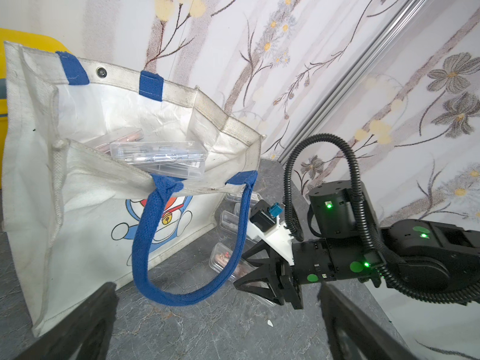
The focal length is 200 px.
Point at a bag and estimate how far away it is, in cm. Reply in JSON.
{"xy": [73, 180], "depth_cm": 14.2}
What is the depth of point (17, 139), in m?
0.199
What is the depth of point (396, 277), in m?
0.228
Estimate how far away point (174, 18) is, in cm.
42.8
